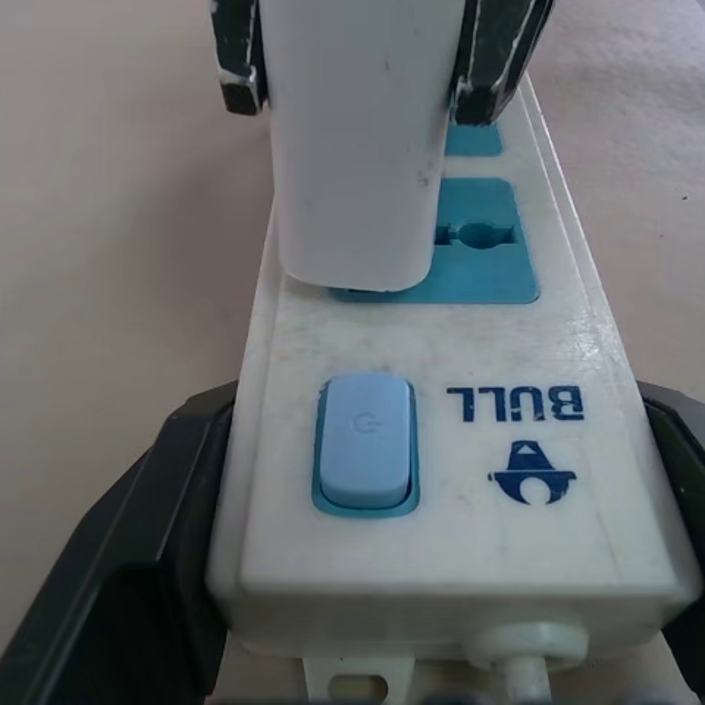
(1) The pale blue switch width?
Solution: about 1.1 centimetres
